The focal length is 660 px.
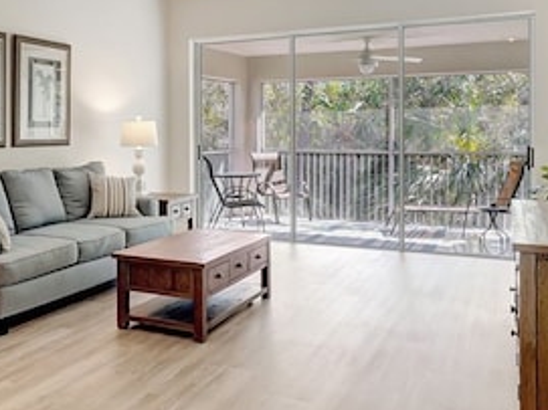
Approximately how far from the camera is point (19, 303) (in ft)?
13.1

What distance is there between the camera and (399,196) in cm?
688

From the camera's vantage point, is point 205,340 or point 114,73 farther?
point 114,73

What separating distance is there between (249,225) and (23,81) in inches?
129

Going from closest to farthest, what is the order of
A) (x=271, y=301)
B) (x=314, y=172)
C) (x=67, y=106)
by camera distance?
(x=271, y=301)
(x=67, y=106)
(x=314, y=172)

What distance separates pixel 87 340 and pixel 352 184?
3944mm

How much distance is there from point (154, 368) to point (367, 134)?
4.17 m

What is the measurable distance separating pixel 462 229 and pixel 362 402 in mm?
4033

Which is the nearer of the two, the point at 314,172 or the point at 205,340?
the point at 205,340

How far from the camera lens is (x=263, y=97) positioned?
24.7 feet

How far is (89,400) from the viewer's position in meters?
3.08

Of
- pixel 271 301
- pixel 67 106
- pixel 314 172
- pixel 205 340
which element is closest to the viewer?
pixel 205 340

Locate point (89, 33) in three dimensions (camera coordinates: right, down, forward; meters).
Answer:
(-1.81, -1.69, 6.20)

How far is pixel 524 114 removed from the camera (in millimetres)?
6468

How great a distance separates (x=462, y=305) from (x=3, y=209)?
11.0ft

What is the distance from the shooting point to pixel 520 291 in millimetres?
2777

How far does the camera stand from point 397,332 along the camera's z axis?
4.30 metres

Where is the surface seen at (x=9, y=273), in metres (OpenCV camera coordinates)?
(-1.62, 0.42, 3.89)

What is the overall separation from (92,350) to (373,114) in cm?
421

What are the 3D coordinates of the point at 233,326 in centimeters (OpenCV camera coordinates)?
(-28, 76, 429)

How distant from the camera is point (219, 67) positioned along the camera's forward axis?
7675 millimetres

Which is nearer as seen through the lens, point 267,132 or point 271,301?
point 271,301

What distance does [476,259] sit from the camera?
6535mm
